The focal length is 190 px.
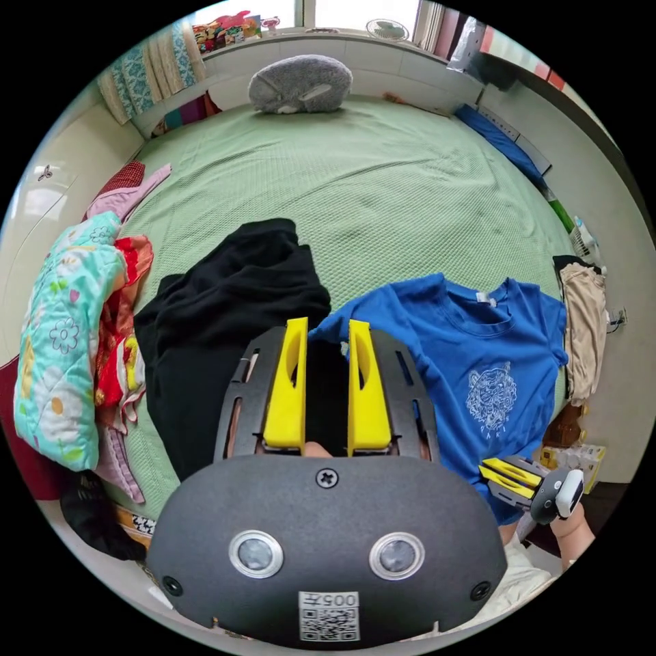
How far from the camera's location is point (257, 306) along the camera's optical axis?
0.182 meters

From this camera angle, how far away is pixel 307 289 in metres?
0.180

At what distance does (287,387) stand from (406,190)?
1.413 feet

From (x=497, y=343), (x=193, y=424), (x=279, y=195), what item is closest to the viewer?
(x=193, y=424)

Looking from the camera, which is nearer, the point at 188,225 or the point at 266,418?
the point at 266,418

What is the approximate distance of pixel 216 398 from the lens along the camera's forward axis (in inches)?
6.66

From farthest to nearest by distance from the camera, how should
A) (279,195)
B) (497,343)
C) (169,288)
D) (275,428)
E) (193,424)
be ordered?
(279,195)
(497,343)
(169,288)
(193,424)
(275,428)

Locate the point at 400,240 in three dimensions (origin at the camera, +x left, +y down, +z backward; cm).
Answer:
(-11.3, -15.0, -28.4)

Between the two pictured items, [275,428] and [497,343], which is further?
[497,343]

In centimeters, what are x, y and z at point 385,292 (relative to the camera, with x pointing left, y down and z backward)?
(-7.3, -5.3, -25.4)

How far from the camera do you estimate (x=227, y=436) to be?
6.0 cm

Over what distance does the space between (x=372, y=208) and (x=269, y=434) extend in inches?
14.34

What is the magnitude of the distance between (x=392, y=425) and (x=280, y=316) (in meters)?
0.145

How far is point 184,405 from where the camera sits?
15.6 cm

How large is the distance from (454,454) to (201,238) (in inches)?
22.43

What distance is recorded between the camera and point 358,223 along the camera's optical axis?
28.4cm

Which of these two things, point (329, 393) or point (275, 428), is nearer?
point (275, 428)

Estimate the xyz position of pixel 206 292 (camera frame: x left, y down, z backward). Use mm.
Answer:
(139, -42, -183)

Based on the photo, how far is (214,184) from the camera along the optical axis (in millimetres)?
314

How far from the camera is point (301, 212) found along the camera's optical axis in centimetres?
28.5

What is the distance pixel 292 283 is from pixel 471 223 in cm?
40.9

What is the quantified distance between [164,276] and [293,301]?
0.970ft

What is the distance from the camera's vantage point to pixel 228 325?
0.181m
